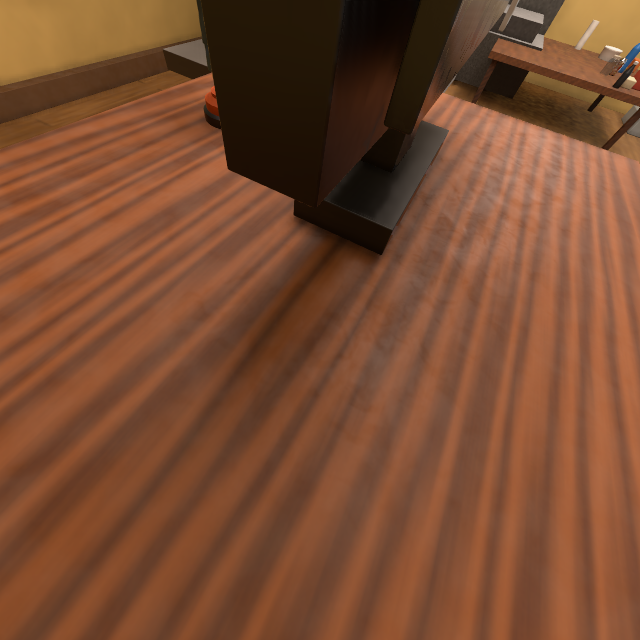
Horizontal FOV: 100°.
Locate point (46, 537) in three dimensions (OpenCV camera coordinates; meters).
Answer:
(-0.209, 0.166, 0.202)

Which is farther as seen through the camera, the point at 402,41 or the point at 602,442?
the point at 602,442

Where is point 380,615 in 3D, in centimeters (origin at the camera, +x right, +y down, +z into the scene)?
(4.7, 22.8, 20.5)

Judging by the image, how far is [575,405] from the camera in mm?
323

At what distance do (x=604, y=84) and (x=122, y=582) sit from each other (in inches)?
161.36

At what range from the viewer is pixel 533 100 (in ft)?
10.818

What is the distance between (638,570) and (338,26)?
18.75 inches

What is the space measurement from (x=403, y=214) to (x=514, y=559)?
17.33 inches

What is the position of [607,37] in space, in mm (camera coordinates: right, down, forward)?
(3427, -3367, 3157)

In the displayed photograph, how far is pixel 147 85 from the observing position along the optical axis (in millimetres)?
2137

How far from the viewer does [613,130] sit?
3.109 m

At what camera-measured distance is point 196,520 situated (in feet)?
0.720

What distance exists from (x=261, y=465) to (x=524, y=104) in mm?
4707

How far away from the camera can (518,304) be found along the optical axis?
0.400 metres

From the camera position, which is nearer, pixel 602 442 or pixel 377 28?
pixel 377 28

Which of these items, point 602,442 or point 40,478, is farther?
point 602,442

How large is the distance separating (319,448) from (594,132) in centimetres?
469.0

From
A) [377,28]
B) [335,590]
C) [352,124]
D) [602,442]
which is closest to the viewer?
[377,28]

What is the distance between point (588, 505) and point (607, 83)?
3.880m

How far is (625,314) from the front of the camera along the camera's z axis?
42.0cm

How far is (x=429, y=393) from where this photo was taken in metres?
0.306

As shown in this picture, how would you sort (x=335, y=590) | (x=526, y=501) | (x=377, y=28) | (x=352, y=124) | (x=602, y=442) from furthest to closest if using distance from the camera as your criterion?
(x=602, y=442)
(x=526, y=501)
(x=335, y=590)
(x=352, y=124)
(x=377, y=28)

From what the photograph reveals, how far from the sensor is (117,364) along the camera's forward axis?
276mm
